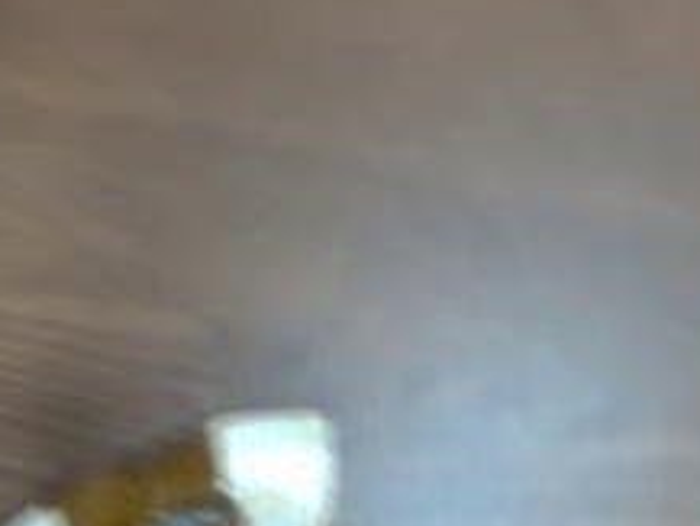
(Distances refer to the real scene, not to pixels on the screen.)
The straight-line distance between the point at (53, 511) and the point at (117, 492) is 31 mm.
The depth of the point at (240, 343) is 458 mm.
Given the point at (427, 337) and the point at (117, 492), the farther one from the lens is the point at (427, 337).
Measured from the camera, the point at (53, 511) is 413 mm away.
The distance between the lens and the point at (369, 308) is 468 mm.
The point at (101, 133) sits 473 mm from the camera.
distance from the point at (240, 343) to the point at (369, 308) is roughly 59 mm
